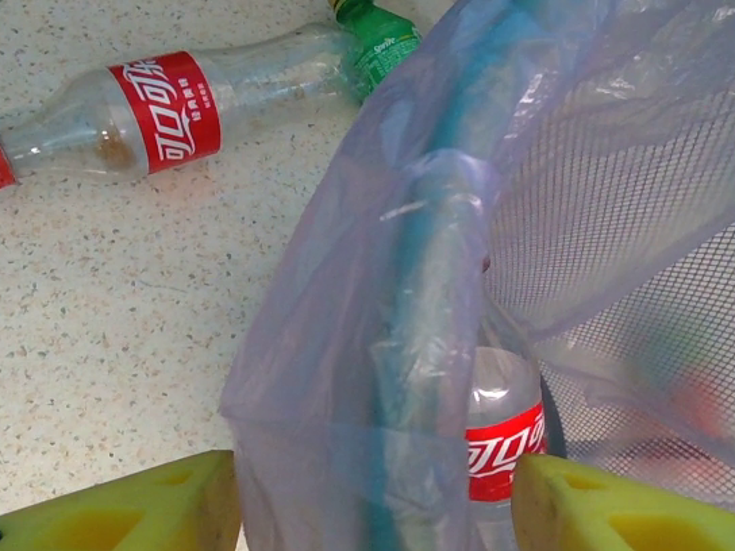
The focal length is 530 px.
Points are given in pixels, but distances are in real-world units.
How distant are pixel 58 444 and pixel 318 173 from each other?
23.3 cm

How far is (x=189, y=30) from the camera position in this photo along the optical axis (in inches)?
14.81

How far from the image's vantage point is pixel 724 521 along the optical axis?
6.5 centimetres

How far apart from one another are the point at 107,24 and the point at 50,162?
0.127 metres

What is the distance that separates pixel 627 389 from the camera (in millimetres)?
293

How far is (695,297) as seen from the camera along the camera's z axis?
24.5 centimetres

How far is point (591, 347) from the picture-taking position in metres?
0.301

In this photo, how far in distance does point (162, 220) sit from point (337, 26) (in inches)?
7.32

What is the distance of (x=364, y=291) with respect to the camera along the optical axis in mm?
67

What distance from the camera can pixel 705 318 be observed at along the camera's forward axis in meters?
0.245

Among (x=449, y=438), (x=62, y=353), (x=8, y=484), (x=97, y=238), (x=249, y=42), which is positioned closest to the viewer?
(x=449, y=438)

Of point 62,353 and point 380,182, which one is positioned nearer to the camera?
point 380,182

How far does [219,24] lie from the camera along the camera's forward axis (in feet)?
1.269

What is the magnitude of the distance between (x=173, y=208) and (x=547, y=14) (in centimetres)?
29.6

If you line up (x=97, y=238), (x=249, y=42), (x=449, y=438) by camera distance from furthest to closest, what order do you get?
(x=249, y=42) > (x=97, y=238) > (x=449, y=438)

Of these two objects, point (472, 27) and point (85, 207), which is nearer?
point (472, 27)

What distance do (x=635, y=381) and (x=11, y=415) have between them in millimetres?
334

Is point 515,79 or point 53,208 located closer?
point 515,79

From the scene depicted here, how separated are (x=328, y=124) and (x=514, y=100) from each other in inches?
13.30

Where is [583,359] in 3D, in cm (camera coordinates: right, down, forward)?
(12.8, 5.0, 31.0)

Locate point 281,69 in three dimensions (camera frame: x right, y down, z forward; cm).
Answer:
(-5.6, -13.4, 34.5)

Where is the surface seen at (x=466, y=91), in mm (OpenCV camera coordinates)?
(14, -25, 72)

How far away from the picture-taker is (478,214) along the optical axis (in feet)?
0.221
